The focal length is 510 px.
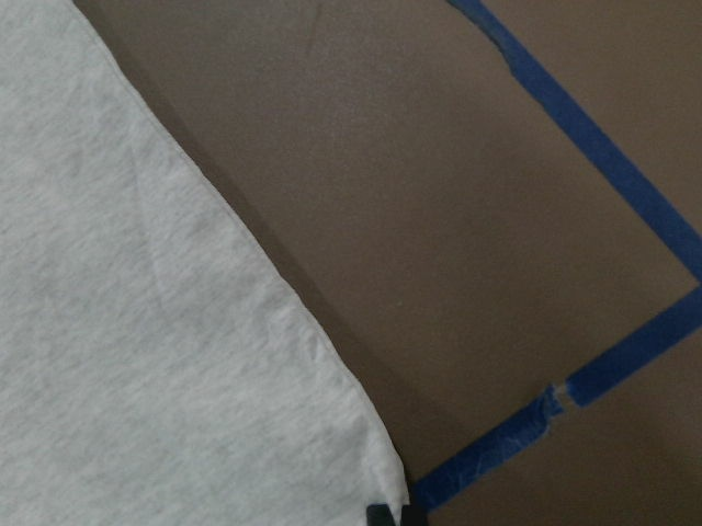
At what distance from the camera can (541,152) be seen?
0.18 m

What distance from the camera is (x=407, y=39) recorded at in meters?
0.20

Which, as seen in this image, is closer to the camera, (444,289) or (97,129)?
(444,289)

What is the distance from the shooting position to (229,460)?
0.581ft

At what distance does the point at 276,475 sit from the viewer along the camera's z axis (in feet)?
0.57

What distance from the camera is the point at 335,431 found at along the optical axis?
0.560 ft

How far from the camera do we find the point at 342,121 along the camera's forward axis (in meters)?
0.20

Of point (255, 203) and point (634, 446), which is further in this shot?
point (255, 203)

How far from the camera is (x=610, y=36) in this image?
7.09 inches

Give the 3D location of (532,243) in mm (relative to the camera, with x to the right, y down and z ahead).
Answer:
(61, -6, 172)

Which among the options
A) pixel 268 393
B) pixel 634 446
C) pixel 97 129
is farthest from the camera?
pixel 97 129

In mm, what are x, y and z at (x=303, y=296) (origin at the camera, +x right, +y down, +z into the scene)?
(-18, 13, 185)

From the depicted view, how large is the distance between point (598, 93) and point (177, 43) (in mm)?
171

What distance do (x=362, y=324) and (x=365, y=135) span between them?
0.07 m

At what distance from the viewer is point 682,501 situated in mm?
149

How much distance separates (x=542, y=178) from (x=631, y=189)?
0.03 m

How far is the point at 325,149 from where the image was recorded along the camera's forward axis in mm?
194

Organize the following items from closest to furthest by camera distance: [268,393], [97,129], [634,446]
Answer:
[634,446] → [268,393] → [97,129]

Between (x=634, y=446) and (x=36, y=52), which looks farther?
(x=36, y=52)

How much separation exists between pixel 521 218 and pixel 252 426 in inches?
4.64

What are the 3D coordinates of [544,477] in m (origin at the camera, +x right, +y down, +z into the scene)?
(0.060, 0.067, 0.158)

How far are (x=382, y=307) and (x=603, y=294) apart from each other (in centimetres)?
7.3

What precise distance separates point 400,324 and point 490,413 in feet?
0.13
